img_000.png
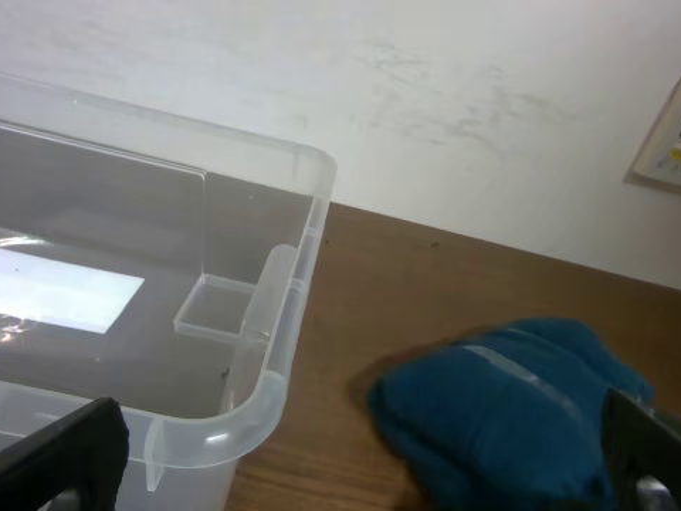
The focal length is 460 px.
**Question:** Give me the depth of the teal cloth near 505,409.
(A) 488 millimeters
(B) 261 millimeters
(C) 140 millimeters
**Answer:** B

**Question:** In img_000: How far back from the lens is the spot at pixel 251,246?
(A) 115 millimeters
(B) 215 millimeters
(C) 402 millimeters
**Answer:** C

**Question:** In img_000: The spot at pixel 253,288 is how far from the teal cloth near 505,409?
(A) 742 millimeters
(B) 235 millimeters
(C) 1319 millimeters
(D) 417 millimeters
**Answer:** B

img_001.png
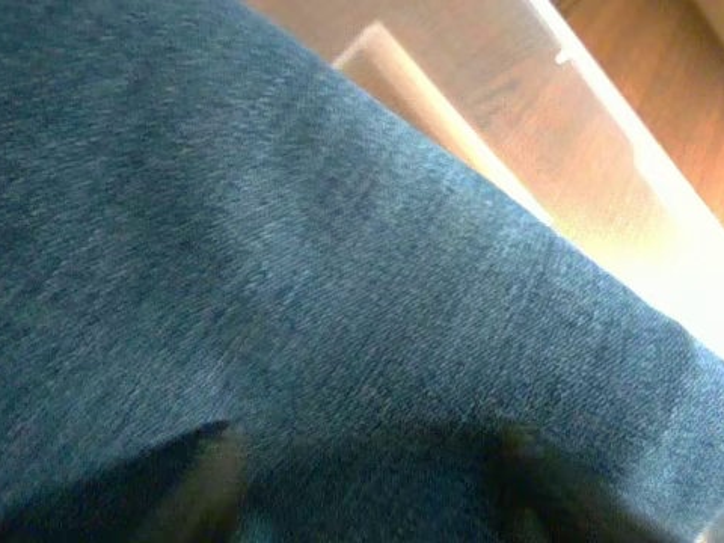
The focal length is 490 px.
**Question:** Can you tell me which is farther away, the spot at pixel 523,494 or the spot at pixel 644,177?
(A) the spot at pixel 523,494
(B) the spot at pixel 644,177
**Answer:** B

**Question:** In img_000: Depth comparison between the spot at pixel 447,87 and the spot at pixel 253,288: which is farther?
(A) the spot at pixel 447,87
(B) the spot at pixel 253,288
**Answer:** A

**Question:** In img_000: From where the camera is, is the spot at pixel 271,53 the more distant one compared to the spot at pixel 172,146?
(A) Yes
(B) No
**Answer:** A

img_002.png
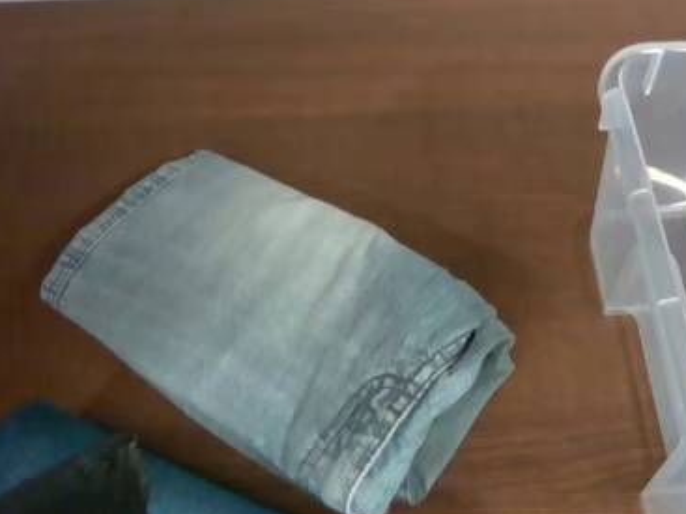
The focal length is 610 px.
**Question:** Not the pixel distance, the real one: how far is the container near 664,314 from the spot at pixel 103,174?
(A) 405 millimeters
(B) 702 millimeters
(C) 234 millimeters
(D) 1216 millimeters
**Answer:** A

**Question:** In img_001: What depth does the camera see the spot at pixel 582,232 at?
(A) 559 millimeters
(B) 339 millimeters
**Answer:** B

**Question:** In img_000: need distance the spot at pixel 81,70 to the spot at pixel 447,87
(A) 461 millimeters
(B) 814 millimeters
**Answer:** A

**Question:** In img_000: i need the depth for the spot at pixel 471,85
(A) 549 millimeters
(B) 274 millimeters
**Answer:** A

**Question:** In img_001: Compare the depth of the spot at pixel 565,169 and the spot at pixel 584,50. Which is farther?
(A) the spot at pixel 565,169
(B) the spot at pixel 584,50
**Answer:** B

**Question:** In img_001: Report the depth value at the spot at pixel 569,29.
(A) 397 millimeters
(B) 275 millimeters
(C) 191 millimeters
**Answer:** A

